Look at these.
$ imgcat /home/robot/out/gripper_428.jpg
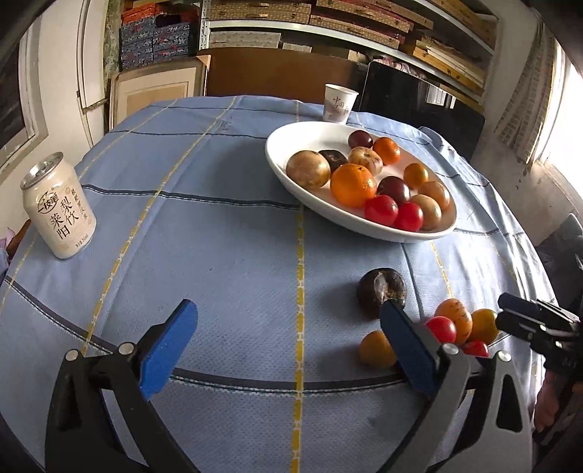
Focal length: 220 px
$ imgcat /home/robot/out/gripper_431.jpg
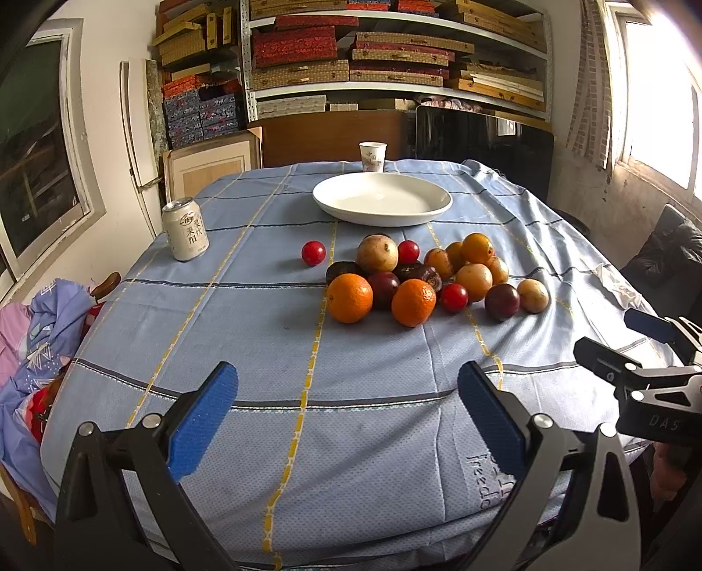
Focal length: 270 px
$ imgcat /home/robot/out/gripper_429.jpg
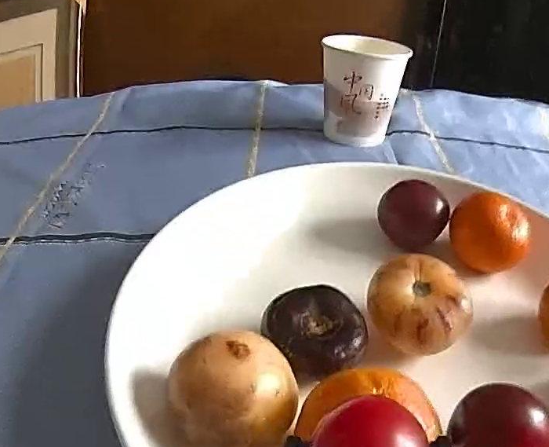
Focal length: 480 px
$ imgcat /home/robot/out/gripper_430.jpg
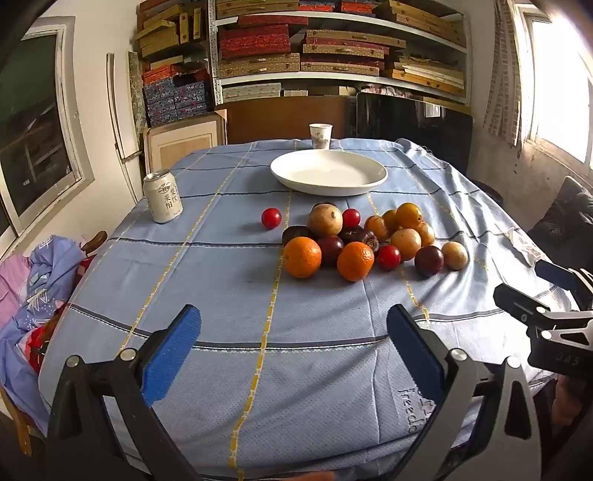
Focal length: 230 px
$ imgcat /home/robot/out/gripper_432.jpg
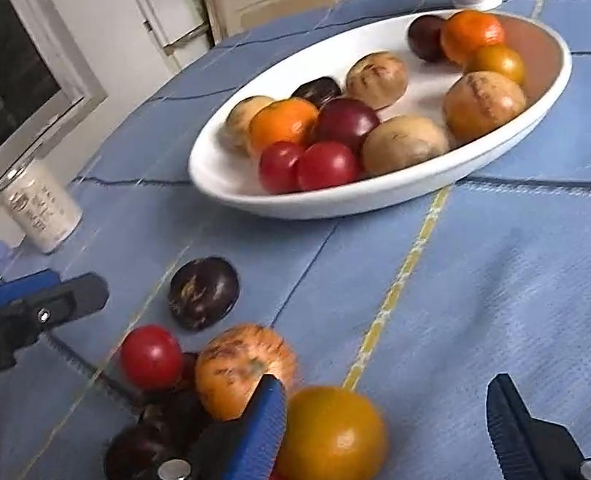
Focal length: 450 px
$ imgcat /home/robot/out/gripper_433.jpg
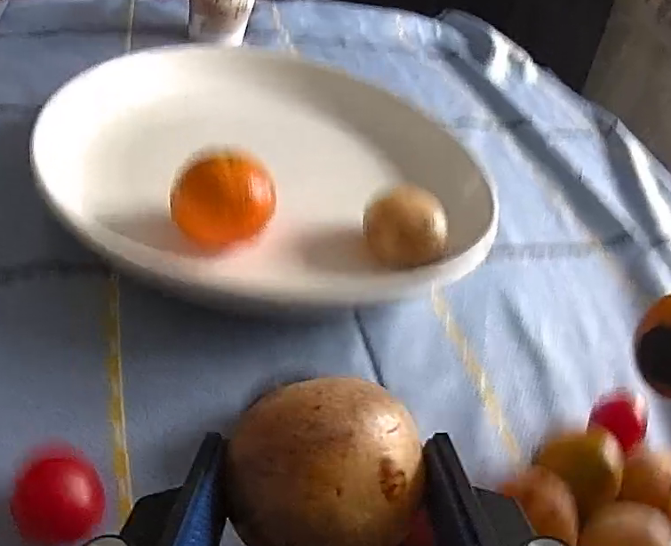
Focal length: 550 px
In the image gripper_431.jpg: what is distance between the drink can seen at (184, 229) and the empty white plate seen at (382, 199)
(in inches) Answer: 14.6 in
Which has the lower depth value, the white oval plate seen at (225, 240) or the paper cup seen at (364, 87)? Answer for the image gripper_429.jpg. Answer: the white oval plate
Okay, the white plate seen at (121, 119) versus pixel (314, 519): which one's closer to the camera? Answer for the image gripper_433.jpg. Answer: pixel (314, 519)
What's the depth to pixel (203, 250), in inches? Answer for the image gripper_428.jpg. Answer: 7.0 in
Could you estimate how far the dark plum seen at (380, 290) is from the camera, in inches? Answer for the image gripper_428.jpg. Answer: 5.9 in
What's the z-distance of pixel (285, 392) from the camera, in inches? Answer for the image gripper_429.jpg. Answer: 6.0 in
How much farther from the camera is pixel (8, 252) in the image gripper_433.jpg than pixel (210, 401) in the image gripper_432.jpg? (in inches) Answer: 2.8 in
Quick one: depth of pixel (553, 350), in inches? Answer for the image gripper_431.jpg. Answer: 8.4 in
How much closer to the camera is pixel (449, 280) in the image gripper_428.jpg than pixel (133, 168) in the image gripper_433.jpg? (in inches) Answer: 3.8 in
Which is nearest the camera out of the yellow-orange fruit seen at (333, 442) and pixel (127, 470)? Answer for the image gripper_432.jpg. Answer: the yellow-orange fruit seen at (333, 442)
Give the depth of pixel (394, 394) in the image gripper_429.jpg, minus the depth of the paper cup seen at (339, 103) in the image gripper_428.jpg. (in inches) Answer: -10.2 in
